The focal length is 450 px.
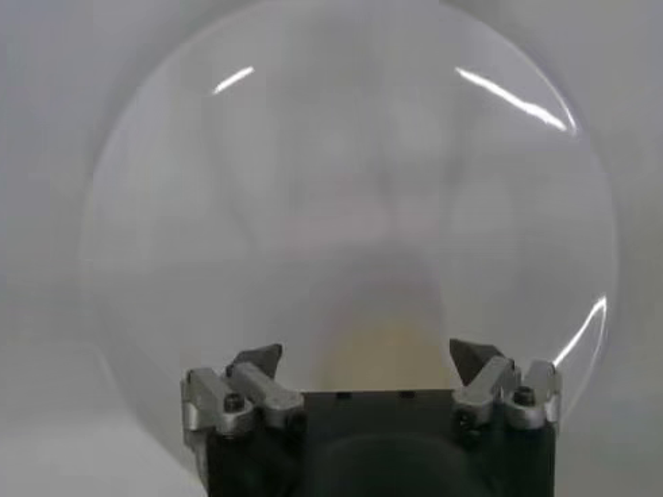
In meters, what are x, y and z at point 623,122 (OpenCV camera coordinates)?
(0.205, -0.089, 0.301)

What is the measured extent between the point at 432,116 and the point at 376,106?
0.04m

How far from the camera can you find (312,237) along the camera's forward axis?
28.5 centimetres

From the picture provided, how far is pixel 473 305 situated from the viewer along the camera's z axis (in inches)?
11.13

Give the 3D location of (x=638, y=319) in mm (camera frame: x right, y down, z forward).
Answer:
(207, 48, 286)

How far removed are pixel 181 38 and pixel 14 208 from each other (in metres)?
0.15

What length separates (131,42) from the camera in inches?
11.87

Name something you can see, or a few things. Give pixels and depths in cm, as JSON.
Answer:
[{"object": "baozi", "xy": [377, 331], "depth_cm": 28.1}]

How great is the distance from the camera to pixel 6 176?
0.953 ft

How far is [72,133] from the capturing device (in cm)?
29.4

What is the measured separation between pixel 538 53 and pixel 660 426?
0.876ft

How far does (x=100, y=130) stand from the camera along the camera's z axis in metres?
0.29

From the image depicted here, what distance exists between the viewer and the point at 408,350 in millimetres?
280

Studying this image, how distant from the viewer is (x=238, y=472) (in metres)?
0.14

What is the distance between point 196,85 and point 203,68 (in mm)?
11
